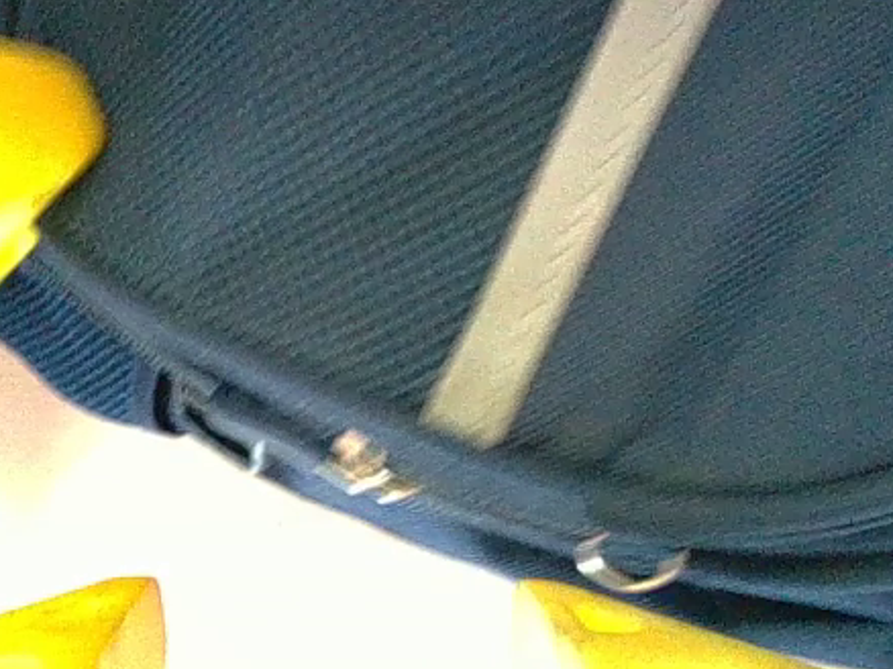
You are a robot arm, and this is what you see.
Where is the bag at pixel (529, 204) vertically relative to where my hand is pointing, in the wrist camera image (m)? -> About 0.040 metres up.
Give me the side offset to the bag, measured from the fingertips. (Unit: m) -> My estimate is 0.025 metres to the right.
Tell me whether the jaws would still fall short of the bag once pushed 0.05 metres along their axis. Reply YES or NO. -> NO
